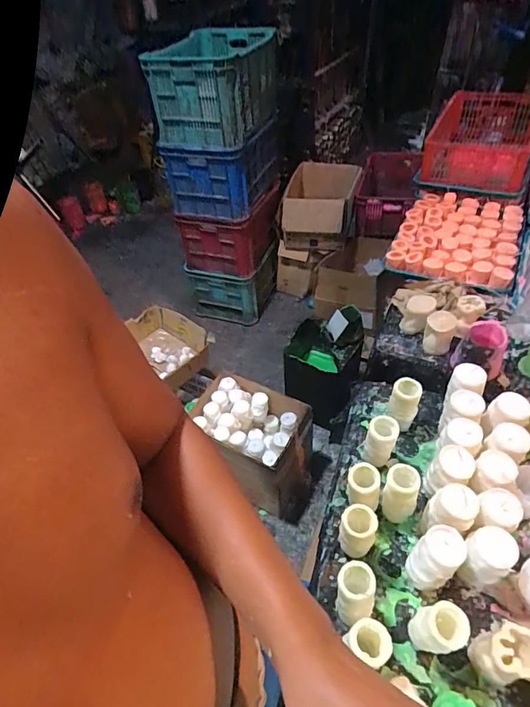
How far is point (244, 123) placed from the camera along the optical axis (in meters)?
1.432

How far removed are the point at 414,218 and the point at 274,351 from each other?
2.756ft

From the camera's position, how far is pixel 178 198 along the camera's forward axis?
1.699m

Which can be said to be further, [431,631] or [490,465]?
[490,465]

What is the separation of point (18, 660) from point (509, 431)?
2.361ft

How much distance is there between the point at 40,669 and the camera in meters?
0.227

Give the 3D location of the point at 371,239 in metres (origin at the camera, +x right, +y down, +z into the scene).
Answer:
(0.489, -0.524, 1.985)

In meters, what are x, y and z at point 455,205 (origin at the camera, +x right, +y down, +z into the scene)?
(0.604, -0.470, 1.368)

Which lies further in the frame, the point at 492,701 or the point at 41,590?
the point at 492,701

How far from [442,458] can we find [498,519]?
112 millimetres

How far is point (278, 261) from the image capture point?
82.23 inches

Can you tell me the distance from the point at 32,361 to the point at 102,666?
7.46 inches

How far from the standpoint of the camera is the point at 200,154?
1525mm

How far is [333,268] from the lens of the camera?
1950mm

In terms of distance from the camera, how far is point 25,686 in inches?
8.62

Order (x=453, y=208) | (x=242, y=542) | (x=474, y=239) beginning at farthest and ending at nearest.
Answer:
(x=453, y=208)
(x=474, y=239)
(x=242, y=542)

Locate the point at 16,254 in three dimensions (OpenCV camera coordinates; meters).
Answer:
(-0.142, -0.057, 0.247)

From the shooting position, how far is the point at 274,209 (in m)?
1.877

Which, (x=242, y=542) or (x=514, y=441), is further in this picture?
(x=514, y=441)

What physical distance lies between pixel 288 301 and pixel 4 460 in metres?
2.031

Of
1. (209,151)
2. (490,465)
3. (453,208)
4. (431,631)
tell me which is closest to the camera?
(431,631)

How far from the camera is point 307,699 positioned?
0.280m

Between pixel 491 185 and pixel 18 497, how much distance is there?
1638 millimetres
